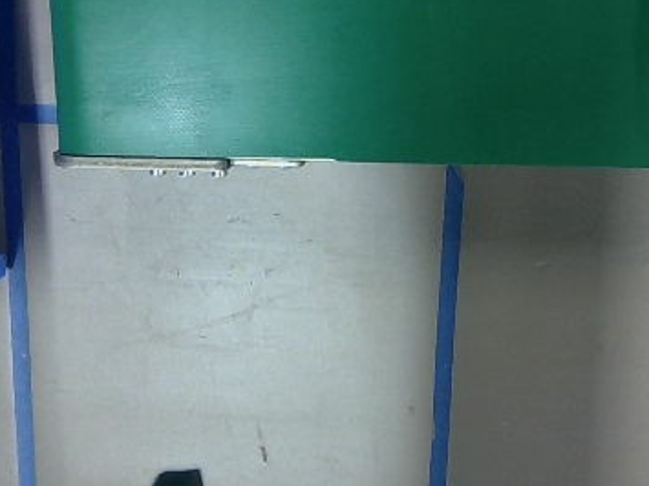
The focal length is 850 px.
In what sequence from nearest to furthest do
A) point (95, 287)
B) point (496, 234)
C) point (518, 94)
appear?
point (518, 94) < point (496, 234) < point (95, 287)

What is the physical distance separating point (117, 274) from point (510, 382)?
0.747ft

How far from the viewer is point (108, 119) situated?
1.277 feet

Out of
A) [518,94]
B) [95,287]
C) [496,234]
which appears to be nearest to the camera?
[518,94]

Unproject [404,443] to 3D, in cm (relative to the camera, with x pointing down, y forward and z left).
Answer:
(11.5, 49.6, -4.7)

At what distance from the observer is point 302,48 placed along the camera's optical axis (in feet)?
1.223

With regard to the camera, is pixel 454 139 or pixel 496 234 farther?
pixel 496 234

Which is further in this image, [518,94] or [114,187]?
[114,187]

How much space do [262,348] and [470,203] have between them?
0.468ft

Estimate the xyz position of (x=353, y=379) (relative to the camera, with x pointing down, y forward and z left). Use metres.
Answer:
(0.077, 0.488, -0.017)

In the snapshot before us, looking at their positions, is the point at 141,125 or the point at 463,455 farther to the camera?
the point at 463,455

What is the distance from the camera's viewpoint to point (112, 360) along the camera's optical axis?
49.8 centimetres

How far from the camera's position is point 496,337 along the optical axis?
1.553ft

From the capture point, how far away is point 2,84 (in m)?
0.460

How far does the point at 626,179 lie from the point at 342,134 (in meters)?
0.166

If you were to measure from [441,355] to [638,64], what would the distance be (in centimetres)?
19.9

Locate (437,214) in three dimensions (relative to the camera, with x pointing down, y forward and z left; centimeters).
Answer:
(-1.5, 45.7, -6.2)

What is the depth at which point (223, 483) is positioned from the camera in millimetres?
513

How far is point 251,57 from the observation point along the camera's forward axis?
1.233ft

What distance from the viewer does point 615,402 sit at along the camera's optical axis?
0.478 m

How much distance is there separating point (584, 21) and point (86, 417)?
1.151 ft

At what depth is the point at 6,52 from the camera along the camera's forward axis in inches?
17.91

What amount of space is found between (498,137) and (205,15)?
5.53 inches
